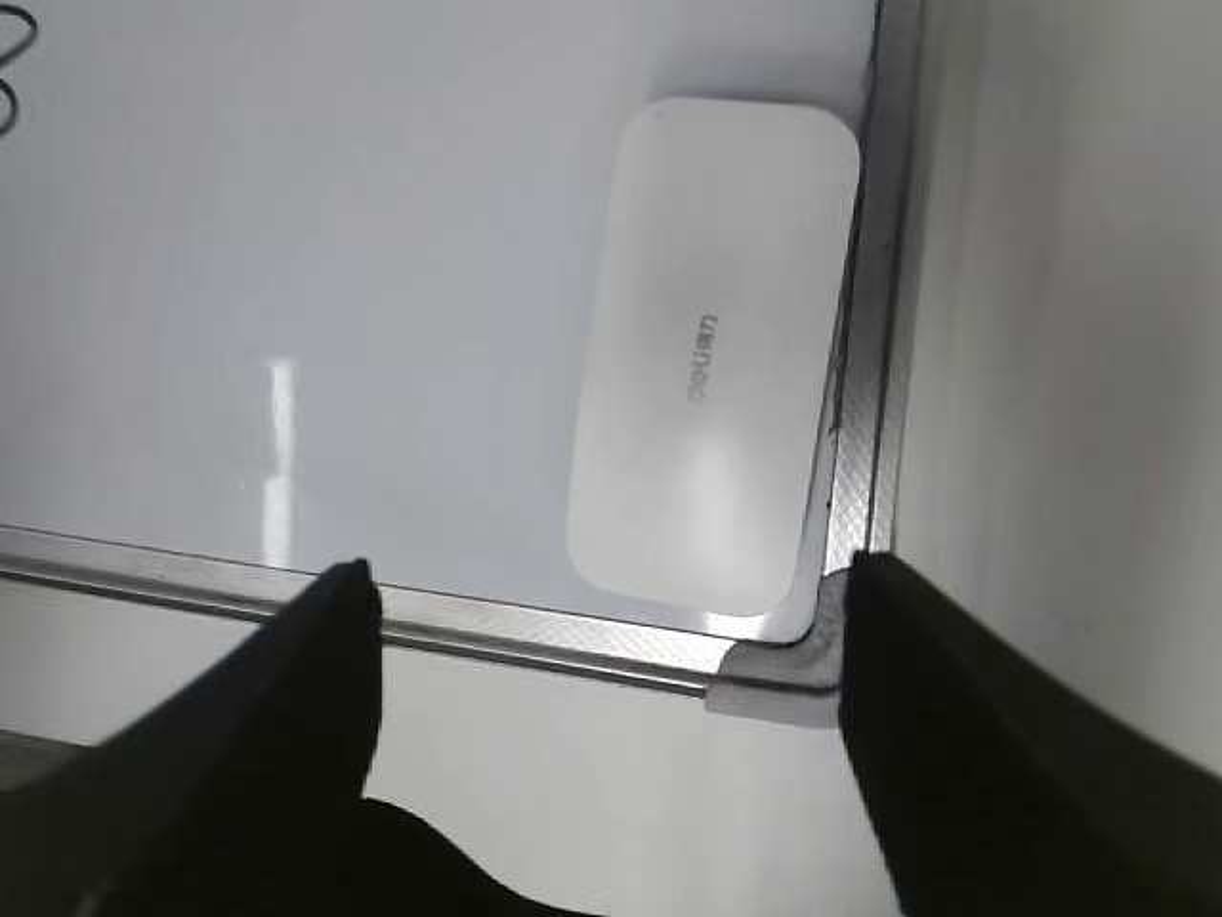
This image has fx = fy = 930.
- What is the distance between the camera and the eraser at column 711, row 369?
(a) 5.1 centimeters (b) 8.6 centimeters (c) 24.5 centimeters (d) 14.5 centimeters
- (c) 24.5 centimeters
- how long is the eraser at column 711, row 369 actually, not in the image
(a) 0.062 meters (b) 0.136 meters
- (b) 0.136 meters
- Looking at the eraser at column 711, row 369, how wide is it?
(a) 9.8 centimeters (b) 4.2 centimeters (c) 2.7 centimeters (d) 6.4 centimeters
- (d) 6.4 centimeters
